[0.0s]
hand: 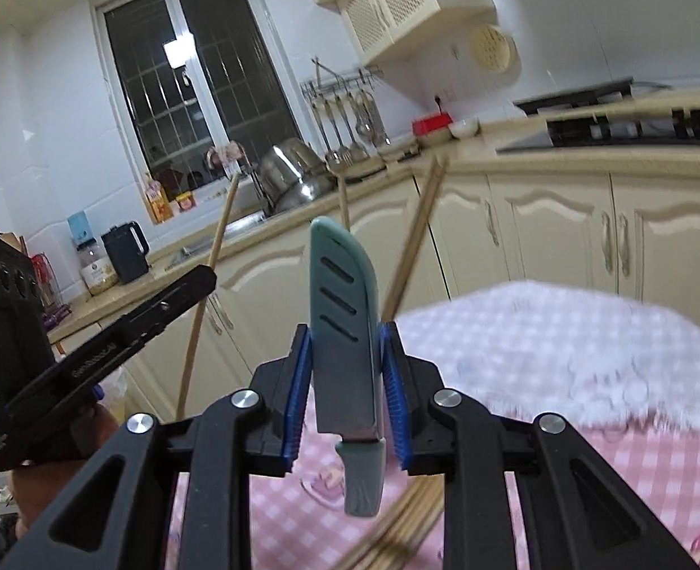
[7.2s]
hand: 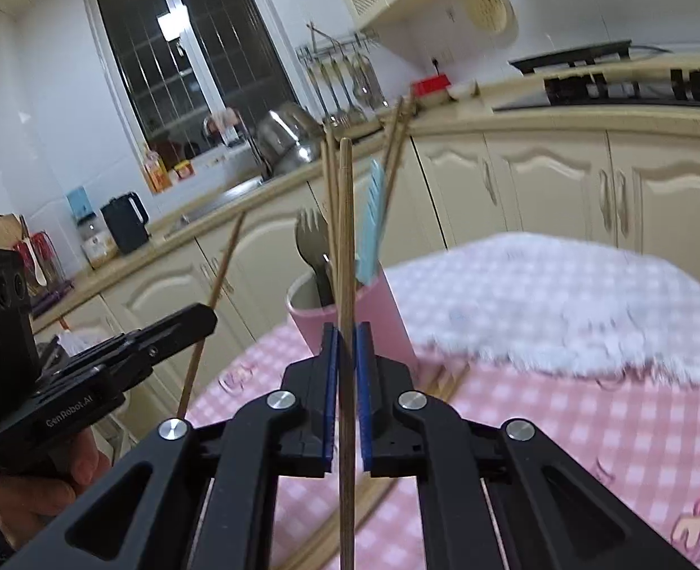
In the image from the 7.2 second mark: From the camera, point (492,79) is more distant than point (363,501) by 111.3 cm.
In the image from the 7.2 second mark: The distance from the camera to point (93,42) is 105.2 cm.
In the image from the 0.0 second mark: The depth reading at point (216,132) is 156.1 cm.
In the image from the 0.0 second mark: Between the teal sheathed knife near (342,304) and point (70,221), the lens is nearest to the teal sheathed knife near (342,304).
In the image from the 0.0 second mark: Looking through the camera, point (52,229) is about 115.5 cm away.
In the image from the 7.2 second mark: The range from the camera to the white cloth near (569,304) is 28.2 cm.
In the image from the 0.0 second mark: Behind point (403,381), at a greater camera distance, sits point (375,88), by 160.0 cm.
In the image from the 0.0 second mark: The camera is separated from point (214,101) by 151.5 cm.
